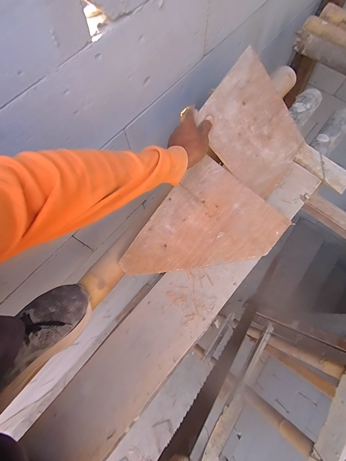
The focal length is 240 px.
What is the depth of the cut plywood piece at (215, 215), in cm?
51.6
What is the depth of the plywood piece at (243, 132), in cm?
52.1
